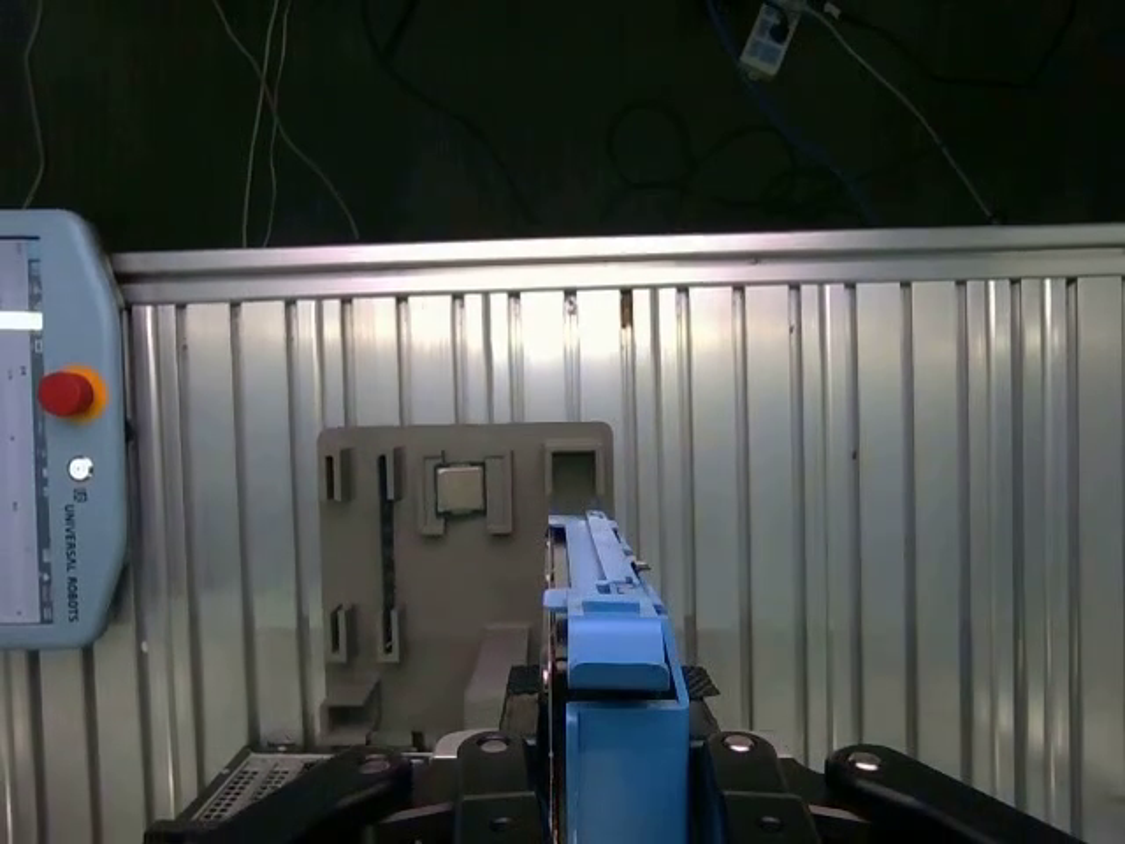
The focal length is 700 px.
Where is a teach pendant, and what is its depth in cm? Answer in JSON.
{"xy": [46, 440], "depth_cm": 46.8}
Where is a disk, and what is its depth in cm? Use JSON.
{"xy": [610, 660], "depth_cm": 12.5}
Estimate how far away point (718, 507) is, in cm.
50.2
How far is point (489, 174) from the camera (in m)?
1.31
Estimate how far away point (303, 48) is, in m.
1.30
